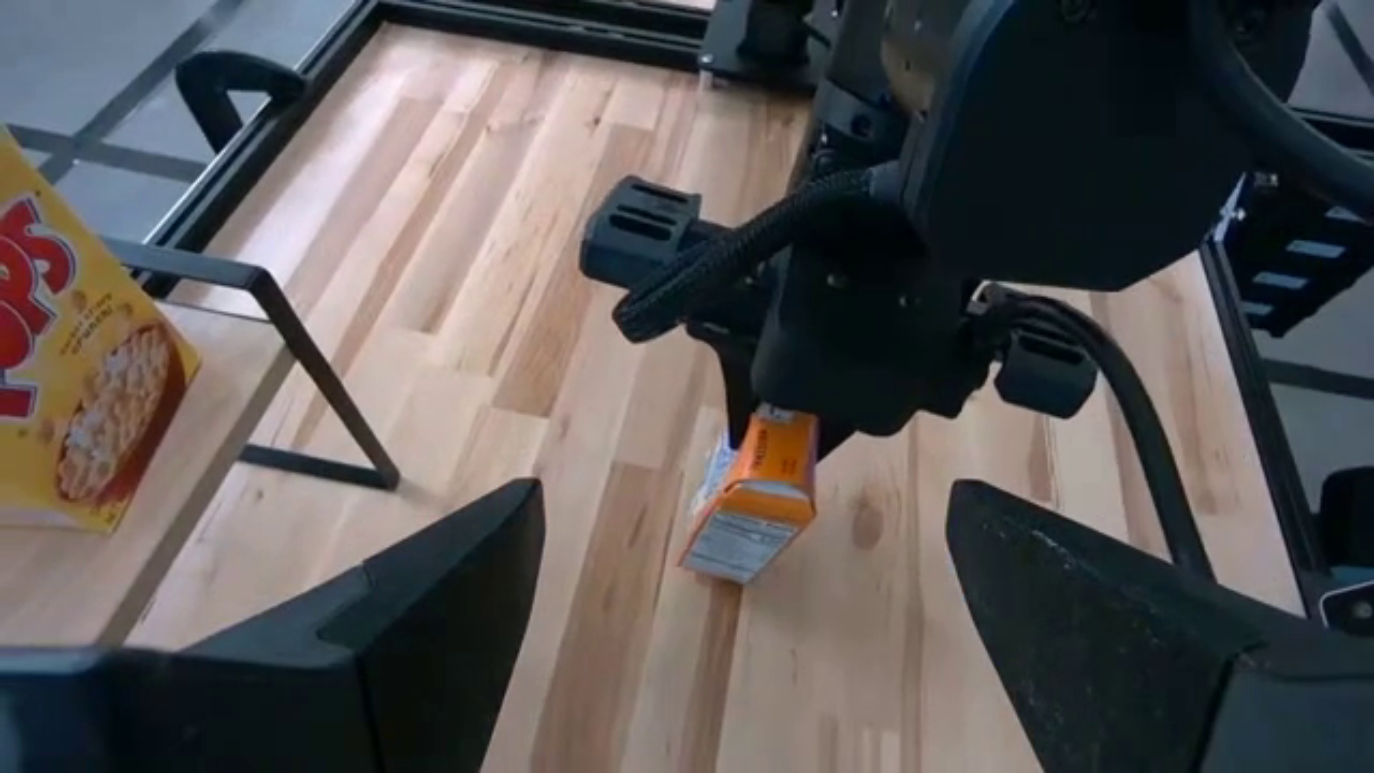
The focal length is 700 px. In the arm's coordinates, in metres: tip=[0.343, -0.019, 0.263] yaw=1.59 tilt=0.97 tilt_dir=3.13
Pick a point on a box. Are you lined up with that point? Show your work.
Box: pixel (97, 361)
Going straight down, the gripper lands at: (687, 766)
Offset right in the picture ~ -0.191 m
Offset up in the picture ~ 0.084 m
Picture right, in the arm's axes = (cos(yaw), sin(yaw)) = (cos(1.59), sin(1.59)) = (-0.019, 1.000)
Picture up, in the arm's axes = (-sin(yaw), cos(yaw)) = (-1.000, -0.019)
Move = offset right * picture right + offset up * picture up = -0.191 * (-0.019, 1.000) + 0.084 * (-1.000, -0.019) = (-0.080, -0.193) m
Goal = tip + move = (0.343, -0.019) + (-0.080, -0.193) = (0.263, -0.212) m
Distance to move = sqrt((-0.080)**2 + (-0.193)**2) = 0.209 m
Lined up (within 0.02 m)? 0.209 >= 0.02, so no
